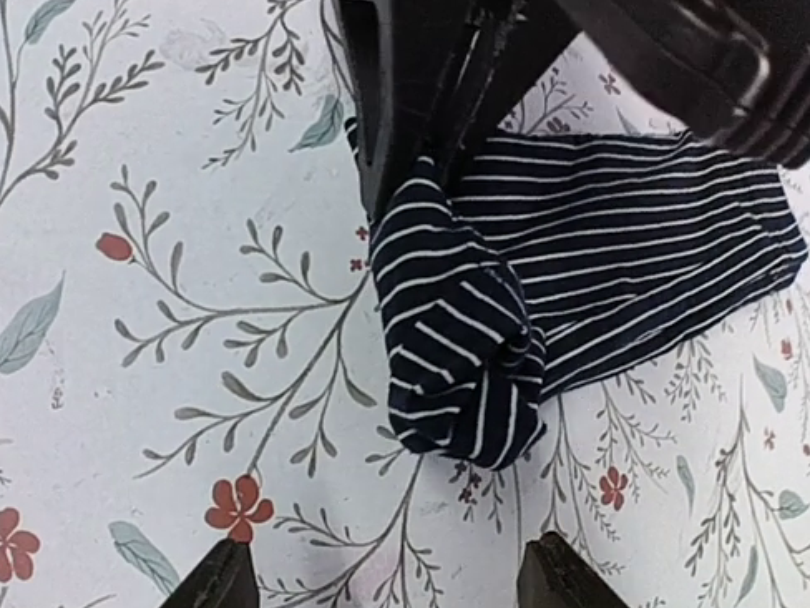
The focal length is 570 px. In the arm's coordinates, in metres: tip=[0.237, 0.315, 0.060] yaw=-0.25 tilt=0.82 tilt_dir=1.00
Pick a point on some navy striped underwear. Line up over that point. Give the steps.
Navy striped underwear: at (575, 256)
Going straight down, the gripper lands at: (325, 530)
Error right in the picture: about 0.084 m
Error up in the picture: about 0.082 m
Picture right, in the arm's axes = (cos(yaw), sin(yaw)) = (cos(-0.25), sin(-0.25)) = (0.969, -0.247)
Picture up, in the arm's axes = (-sin(yaw), cos(yaw)) = (0.247, 0.969)
Move = error right * picture right + error up * picture up = 0.084 * (0.969, -0.247) + 0.082 * (0.247, 0.969) = (0.102, 0.059) m
New position = tip + move = (0.237, 0.315) + (0.102, 0.059) = (0.339, 0.374) m
Length of the move = sqrt(0.102^2 + 0.059^2) = 0.118 m
Lined up before the move (within 0.02 m)? 0.118 >= 0.02, so no
